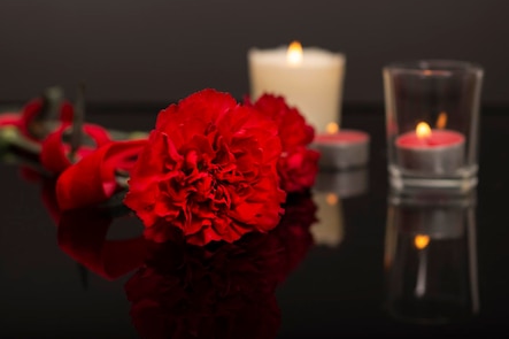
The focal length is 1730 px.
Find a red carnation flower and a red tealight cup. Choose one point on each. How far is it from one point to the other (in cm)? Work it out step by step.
Red carnation flower: pixel (208, 172), depth ≈ 79.3 cm
Red tealight cup: pixel (430, 151), depth ≈ 92.6 cm
Difference in the image plane ≈ 10.7 cm
Depth difference = 92.6 - 79.3 = 13.3 cm
Straight-line distance = √(difference in the image plane² + depth difference²) = √(10.7² + 13.3²) = 17.1 cm
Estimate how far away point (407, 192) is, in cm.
95.0
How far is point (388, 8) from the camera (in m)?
1.424
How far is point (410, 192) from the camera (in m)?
0.950
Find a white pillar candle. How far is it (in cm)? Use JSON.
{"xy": [300, 79], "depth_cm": 108.6}
